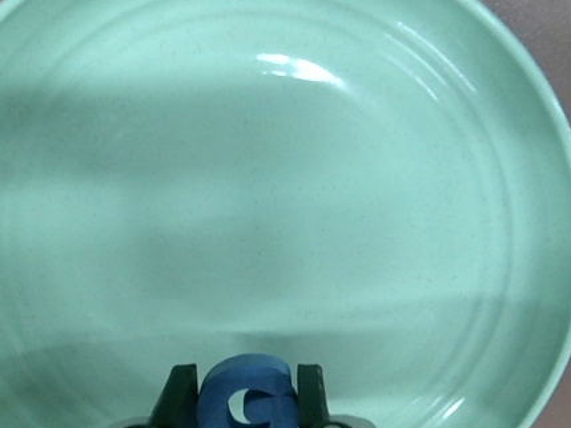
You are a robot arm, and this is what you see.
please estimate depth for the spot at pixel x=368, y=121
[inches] 6.2 inches.
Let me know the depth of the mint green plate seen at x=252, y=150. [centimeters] Its depth is about 16.0 centimeters.
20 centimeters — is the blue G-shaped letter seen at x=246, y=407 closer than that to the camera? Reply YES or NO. YES
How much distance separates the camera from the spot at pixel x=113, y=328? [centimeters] The spot at pixel x=113, y=328 sits about 17.6 centimeters away.
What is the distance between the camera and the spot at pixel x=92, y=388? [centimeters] Its depth is about 18.0 centimeters.
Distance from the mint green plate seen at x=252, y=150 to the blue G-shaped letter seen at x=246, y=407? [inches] ~3.1 inches
